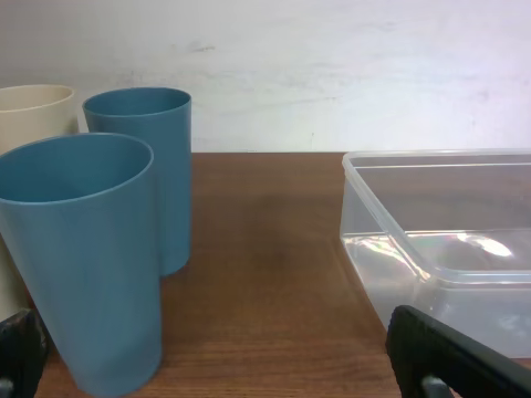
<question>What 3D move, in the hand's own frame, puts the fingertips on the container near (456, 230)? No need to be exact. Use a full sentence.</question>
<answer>Using the gripper's own axes, the move from the fingertips to the container near (456, 230) is 27 cm right, 14 cm down and 29 cm forward.</answer>
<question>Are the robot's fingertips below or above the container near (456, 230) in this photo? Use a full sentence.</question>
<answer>The robot's fingertips appear below the container near (456, 230) in the photo.</answer>
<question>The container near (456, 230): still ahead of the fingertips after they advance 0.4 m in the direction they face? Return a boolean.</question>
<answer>False</answer>
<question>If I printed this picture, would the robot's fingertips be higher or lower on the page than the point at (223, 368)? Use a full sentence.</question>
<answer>The robot's fingertips are higher in the picture.</answer>
